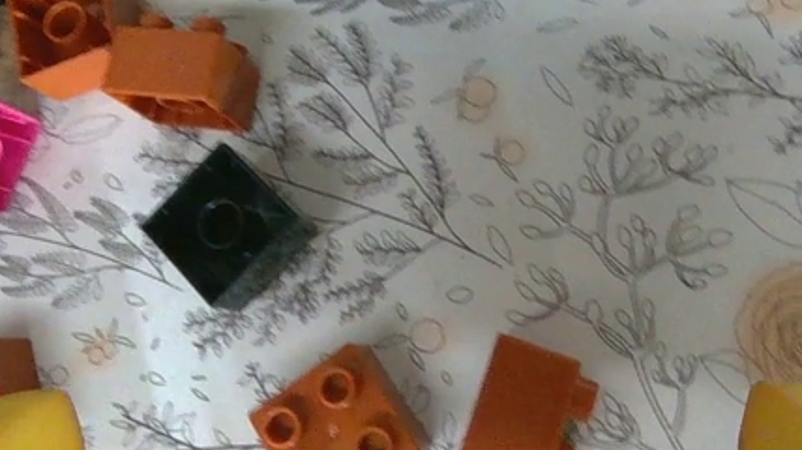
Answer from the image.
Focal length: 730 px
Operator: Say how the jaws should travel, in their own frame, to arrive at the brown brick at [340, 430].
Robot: Left: 1.6cm, then down: 6.3cm, then forward: 5.9cm.
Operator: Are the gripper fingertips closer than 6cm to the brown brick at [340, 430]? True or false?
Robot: False.
